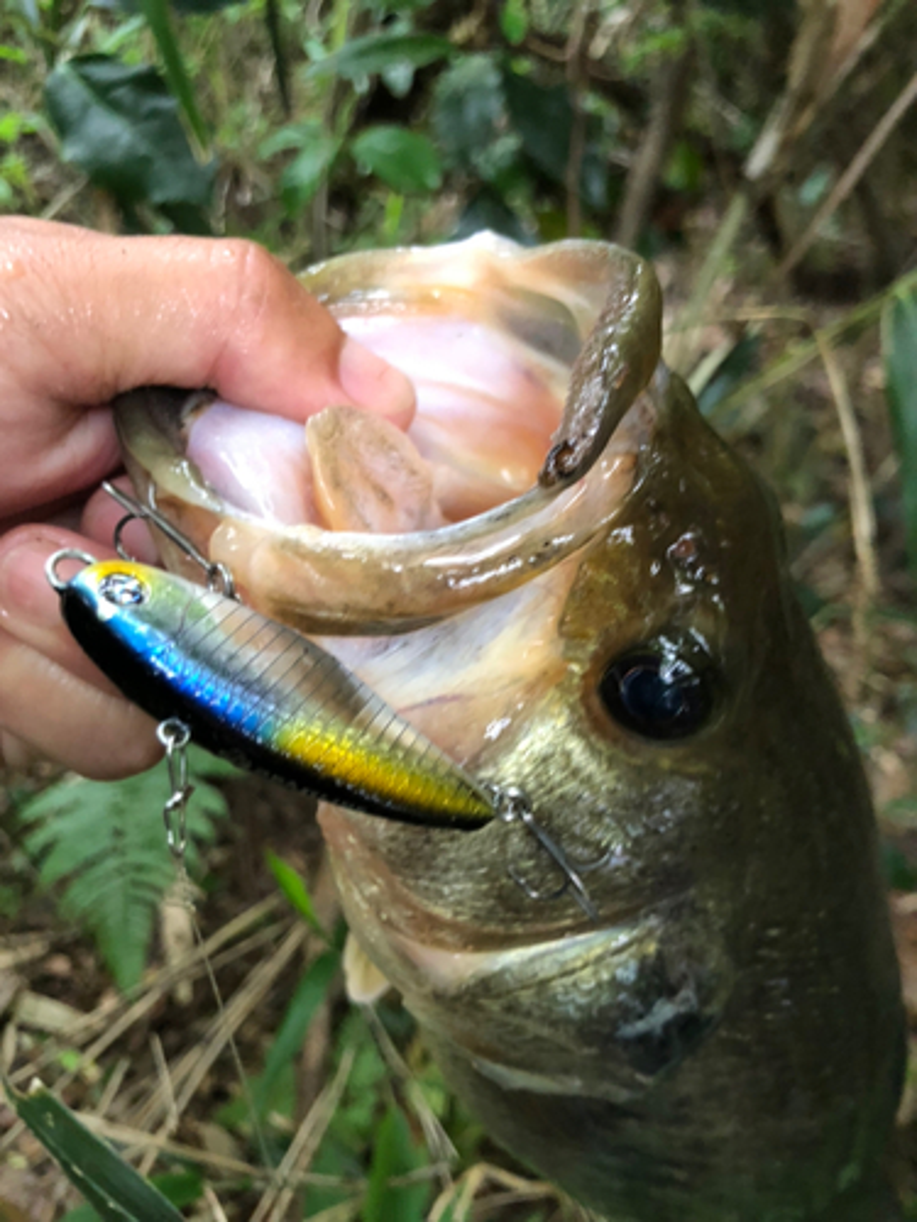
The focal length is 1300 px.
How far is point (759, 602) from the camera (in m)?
0.23
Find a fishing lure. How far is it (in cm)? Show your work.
Position in the image: (272, 700)
Endpoints: (47, 563), (595, 910)
Apparent size = √((595 − 47)² + (910 − 563)²) = 649 px
True size ≈ 9.0 cm
Depth = focal length × true size / apparent size = 1300 × 9.0 / 649 = 18.0 cm
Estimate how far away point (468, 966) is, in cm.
25.0
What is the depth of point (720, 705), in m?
0.23
